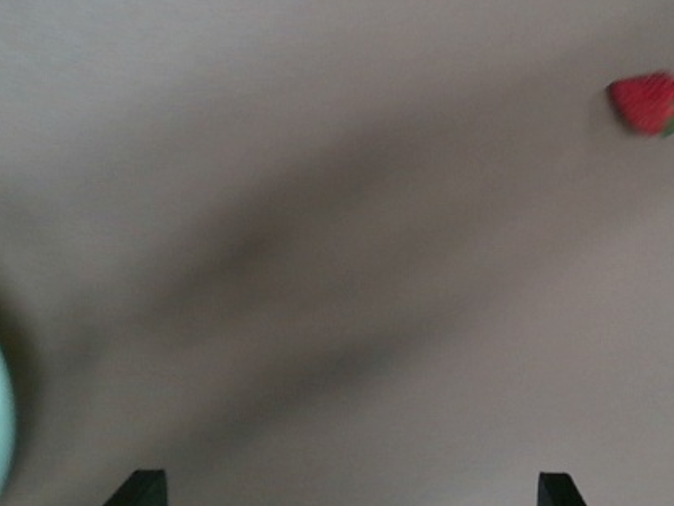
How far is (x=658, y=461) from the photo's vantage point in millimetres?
390

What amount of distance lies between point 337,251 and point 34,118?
0.445ft

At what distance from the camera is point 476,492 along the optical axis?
0.360 m

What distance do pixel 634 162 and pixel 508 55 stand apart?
0.096m

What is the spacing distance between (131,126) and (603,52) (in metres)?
0.224

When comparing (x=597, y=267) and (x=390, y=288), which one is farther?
(x=597, y=267)

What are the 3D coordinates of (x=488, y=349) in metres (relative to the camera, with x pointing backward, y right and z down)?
(-0.334, 0.082, 0.052)

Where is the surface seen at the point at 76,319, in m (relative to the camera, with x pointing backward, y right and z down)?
(-0.279, -0.111, 0.028)

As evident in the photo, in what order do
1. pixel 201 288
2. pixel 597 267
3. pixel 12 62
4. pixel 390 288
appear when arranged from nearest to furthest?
pixel 12 62 → pixel 201 288 → pixel 390 288 → pixel 597 267

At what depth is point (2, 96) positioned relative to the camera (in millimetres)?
249

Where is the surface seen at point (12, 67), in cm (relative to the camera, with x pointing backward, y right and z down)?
(-24.7, -12.2, -7.0)

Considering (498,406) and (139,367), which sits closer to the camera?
(139,367)

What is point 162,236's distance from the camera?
278 millimetres

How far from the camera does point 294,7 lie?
262 mm

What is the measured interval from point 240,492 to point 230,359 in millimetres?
74

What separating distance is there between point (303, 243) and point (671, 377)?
0.823ft

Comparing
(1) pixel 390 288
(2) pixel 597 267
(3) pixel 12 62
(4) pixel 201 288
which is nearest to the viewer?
(3) pixel 12 62

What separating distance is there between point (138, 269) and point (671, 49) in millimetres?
283

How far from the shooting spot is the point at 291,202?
0.286 m

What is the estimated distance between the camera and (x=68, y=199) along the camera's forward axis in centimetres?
26.5

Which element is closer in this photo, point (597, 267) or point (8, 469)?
point (8, 469)

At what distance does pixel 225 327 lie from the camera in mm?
296

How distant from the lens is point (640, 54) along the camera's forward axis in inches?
11.95
